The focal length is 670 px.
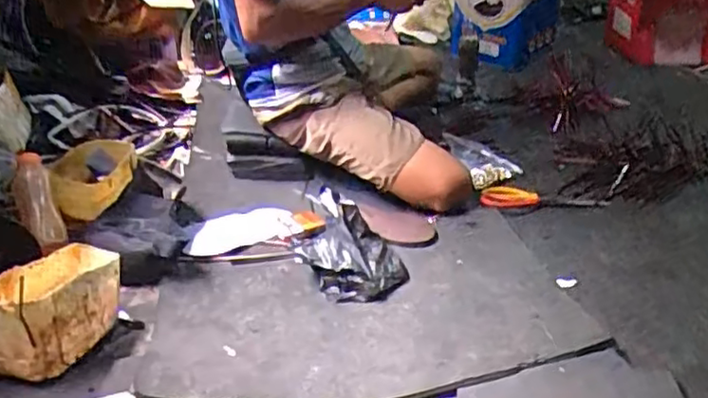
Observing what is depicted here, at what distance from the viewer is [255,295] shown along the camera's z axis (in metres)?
1.016

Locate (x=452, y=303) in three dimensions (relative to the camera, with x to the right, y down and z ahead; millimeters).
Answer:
(144, 153, 977)

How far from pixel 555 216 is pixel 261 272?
20.67 inches

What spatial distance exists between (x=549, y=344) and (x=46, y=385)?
620 mm

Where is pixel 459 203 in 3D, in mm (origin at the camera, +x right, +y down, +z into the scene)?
(198, 8, 1253)

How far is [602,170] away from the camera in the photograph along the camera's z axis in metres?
1.309

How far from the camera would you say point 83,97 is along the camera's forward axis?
1.630 meters

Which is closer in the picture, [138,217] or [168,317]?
[168,317]

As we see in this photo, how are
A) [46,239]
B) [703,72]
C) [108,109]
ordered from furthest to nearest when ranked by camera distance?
1. [703,72]
2. [108,109]
3. [46,239]

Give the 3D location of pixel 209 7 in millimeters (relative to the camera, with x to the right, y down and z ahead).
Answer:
(-389, -516, 1794)

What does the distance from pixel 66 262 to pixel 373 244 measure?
0.468 meters

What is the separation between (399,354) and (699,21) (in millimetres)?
1338

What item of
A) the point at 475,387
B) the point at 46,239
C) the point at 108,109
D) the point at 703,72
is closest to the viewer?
the point at 475,387

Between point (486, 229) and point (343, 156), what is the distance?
31.6 centimetres

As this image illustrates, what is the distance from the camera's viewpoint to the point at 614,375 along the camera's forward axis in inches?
29.32

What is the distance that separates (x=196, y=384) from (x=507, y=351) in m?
0.380

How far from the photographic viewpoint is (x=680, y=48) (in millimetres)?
1769

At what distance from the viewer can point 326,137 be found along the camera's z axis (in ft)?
4.282

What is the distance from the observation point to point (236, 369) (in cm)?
81.6

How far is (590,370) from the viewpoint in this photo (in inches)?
29.93

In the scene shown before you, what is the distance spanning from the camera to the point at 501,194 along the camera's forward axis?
126.0cm

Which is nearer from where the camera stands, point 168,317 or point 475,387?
point 475,387

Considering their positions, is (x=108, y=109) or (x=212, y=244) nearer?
(x=212, y=244)
